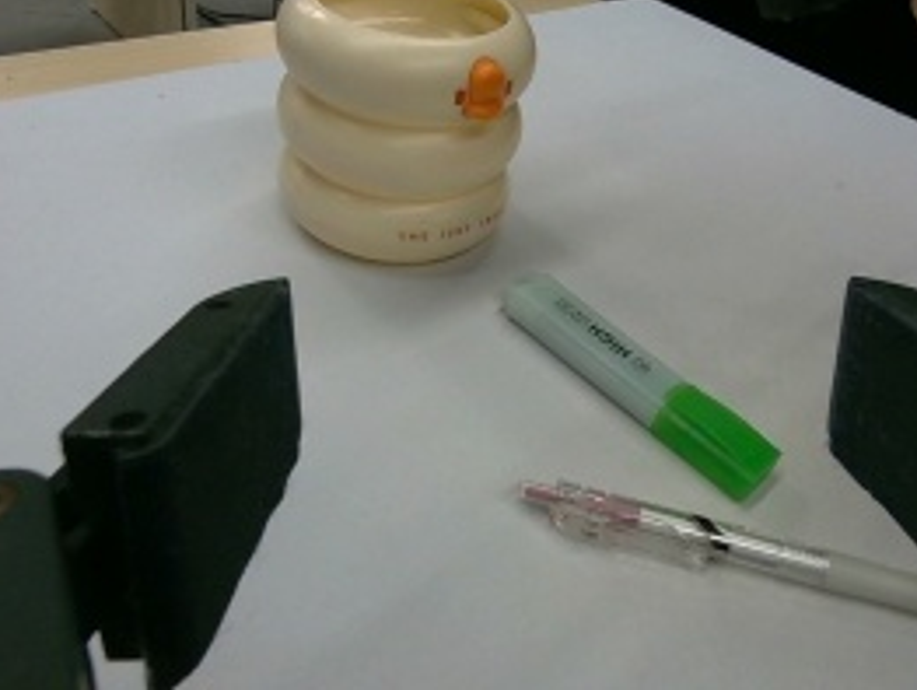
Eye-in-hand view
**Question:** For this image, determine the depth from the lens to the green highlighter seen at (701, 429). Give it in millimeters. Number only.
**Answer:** 262

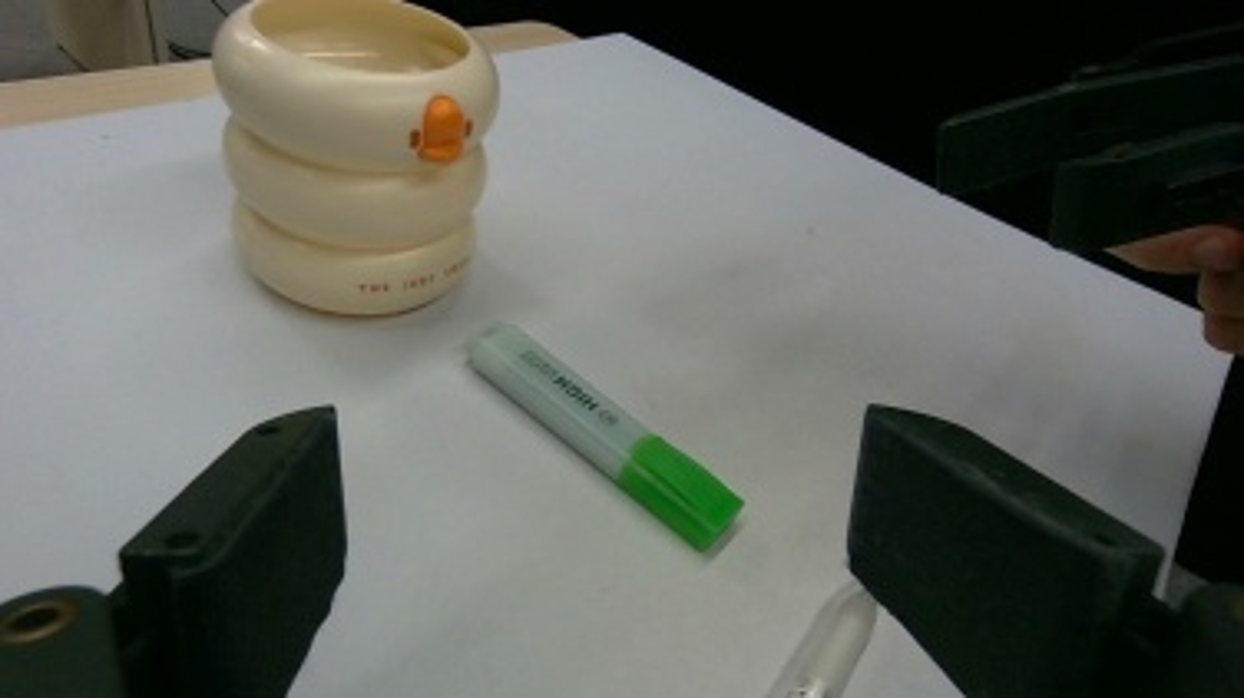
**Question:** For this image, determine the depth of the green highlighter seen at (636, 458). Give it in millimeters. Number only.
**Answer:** 253

